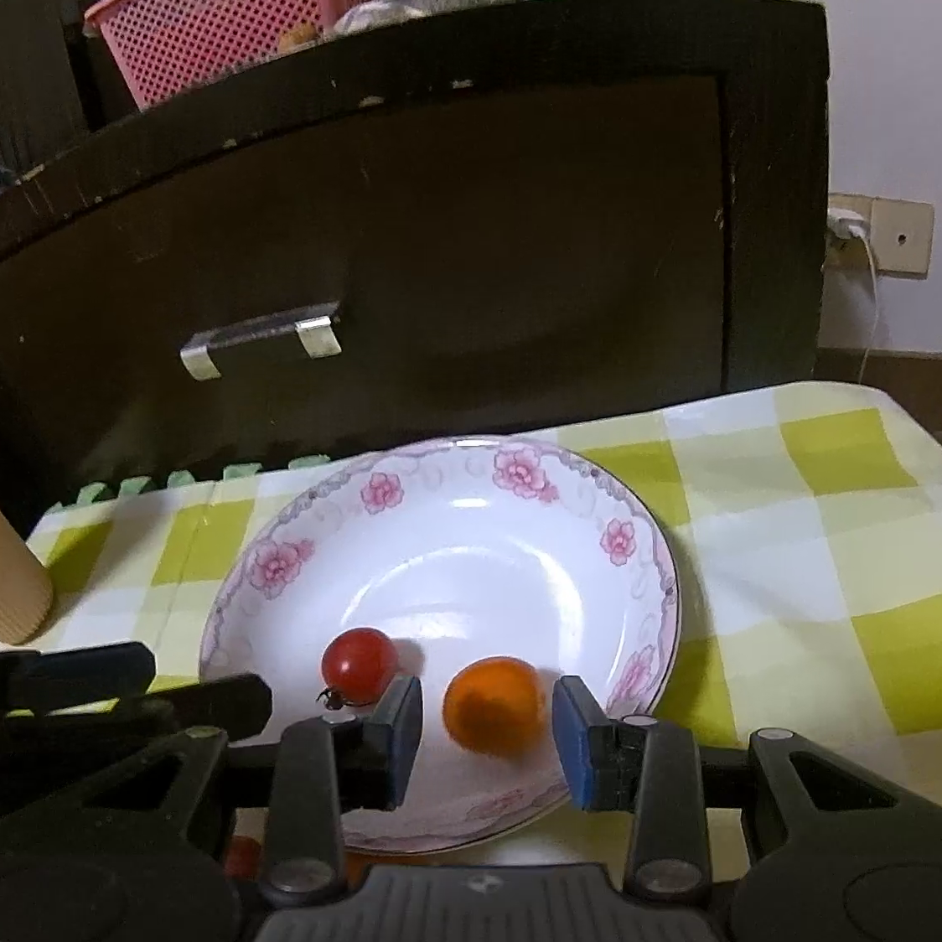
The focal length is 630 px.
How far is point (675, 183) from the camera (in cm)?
22.3
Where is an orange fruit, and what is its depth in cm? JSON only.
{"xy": [494, 704], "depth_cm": 19.1}
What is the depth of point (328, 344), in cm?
28.0
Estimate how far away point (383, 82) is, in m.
0.201
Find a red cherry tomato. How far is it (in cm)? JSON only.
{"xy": [358, 654], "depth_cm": 21.9}
